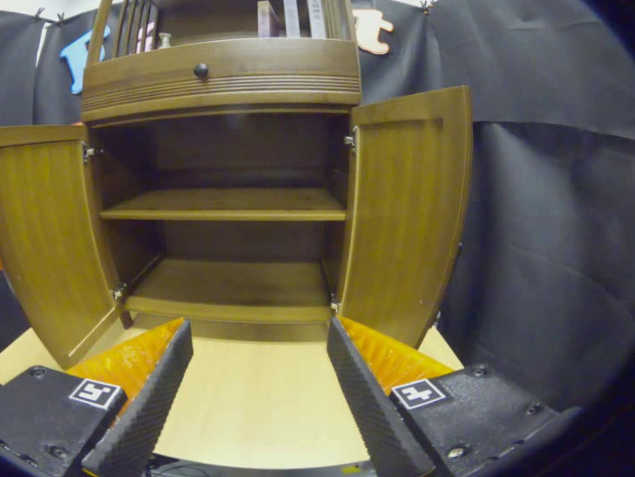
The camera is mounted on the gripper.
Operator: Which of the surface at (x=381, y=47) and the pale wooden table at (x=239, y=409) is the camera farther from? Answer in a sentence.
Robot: Between the surface at (x=381, y=47) and the pale wooden table at (x=239, y=409), the greater distance from the camera belongs to the surface at (x=381, y=47).
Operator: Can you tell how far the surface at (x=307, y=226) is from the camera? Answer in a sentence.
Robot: The estimated depth of the surface at (x=307, y=226) from the camera is 88.7 cm.
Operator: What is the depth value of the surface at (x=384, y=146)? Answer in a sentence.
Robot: By my estimate, the surface at (x=384, y=146) is 36.6 cm from the camera.
